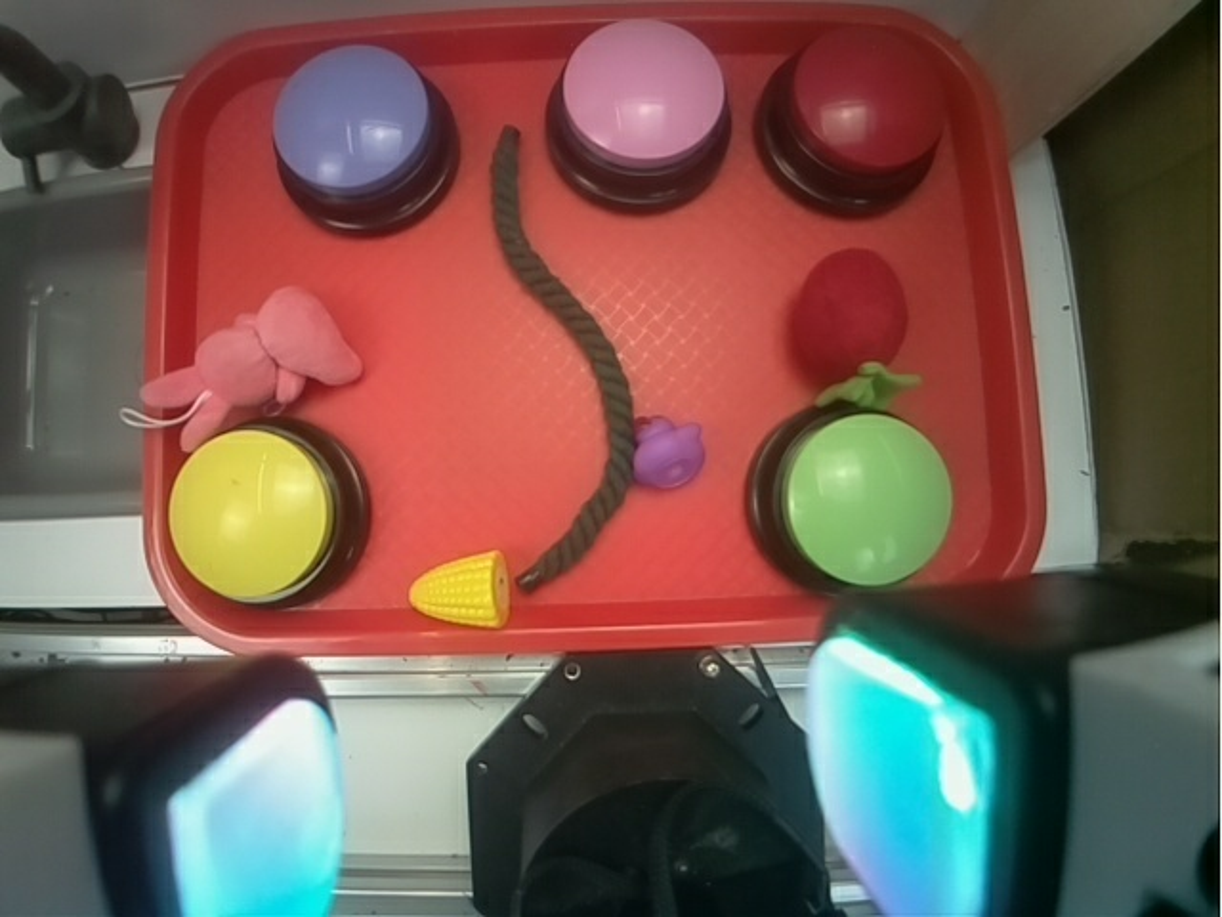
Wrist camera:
Q: Across, is the fruit bigger than 10 cm?
[A] Yes
[B] No
A: [B]
Q: What distance is the fruit from the camera at?
[A] 12.3 cm
[B] 25.8 cm
A: [B]
Q: How far is the red button @ (863,100) to the green button @ (863,493)?
[A] 31.4 cm
[B] 103.3 cm
[C] 17.3 cm
[D] 56.9 cm
A: [C]
